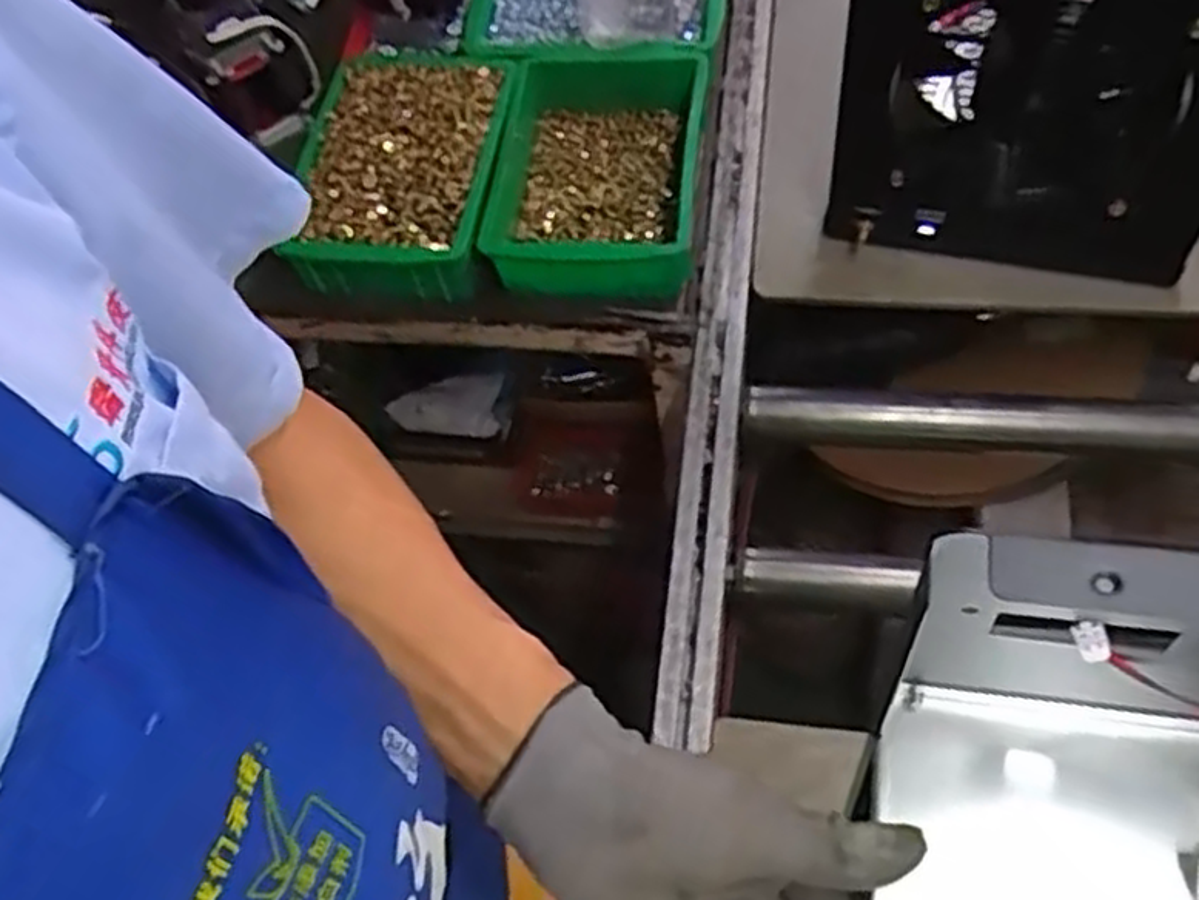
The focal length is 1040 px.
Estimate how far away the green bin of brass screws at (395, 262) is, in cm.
94.9
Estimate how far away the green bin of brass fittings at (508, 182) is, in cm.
94.4
